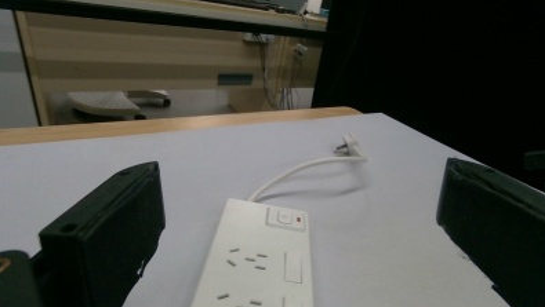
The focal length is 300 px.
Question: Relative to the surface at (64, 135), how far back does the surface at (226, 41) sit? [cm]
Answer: 104 cm.

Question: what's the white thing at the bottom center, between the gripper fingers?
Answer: a power strip

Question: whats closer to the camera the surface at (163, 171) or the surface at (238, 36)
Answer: The surface at (163, 171).

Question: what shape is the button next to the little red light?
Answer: The button is round.

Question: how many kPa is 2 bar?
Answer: 2 bar is 200 kPa.

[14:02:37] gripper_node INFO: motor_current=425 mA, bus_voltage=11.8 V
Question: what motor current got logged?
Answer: 425 mA

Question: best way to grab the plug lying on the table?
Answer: grip its body, don't yank the cord

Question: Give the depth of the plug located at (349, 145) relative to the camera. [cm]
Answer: 47 cm.

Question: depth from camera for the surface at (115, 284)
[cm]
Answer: 7 cm.

